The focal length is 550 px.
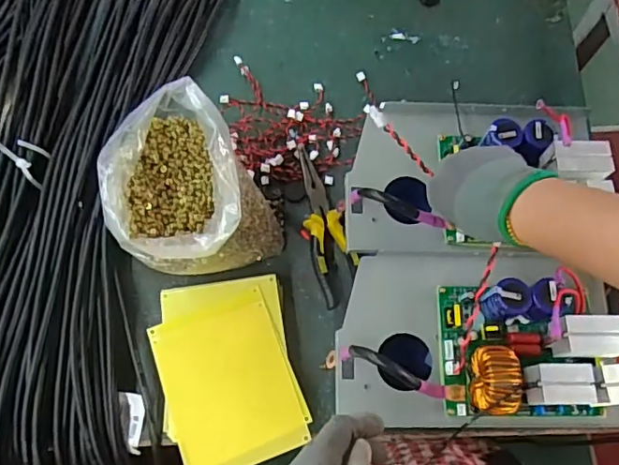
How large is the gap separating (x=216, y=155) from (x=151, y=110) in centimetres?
8.2

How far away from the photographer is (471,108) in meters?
0.618

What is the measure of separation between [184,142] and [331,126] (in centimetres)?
19.7

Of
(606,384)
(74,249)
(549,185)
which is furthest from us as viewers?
(74,249)

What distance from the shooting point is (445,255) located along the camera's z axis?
1.818 ft

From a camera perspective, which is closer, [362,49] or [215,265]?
[215,265]

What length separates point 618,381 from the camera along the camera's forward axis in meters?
0.455

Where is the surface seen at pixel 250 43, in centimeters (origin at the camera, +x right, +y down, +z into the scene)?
(-7.8, -25.0, 73.7)

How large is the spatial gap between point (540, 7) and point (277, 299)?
21.43 inches

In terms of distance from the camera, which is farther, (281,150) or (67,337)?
(281,150)

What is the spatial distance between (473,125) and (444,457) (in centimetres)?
37.7

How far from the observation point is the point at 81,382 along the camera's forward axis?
22.33 inches

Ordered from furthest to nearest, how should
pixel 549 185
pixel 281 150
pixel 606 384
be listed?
pixel 281 150, pixel 606 384, pixel 549 185

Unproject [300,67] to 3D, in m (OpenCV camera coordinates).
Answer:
(-0.012, -0.218, 0.730)

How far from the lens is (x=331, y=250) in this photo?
2.123ft

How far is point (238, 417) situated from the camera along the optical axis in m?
0.561

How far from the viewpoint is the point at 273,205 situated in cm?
66.6

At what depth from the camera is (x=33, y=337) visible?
580 millimetres

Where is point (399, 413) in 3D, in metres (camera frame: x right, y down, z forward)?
(0.084, 0.169, 0.514)

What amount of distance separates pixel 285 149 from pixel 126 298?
0.822ft

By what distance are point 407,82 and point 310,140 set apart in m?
0.158

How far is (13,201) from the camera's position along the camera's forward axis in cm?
63.6

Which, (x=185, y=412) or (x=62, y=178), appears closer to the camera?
(x=185, y=412)
